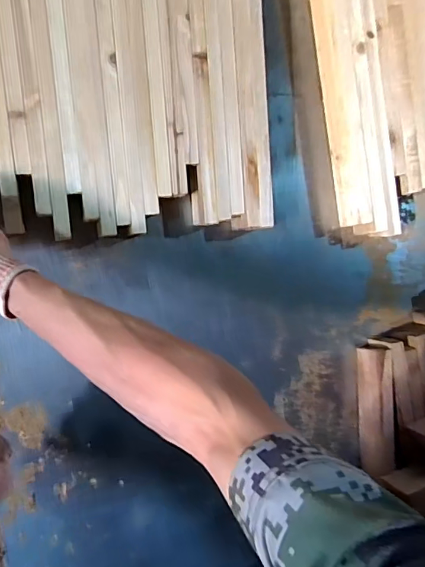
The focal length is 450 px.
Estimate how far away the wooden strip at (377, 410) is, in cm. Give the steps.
Edges: (373, 344), (377, 477)
Actual size ≈ 18.6 cm
Size in the image = √((377 − 373)² + (477 − 344)²) = 133 px
Distance = focal length × actual size / size in the image = 450 × 18.6 / 133 = 62.9 cm
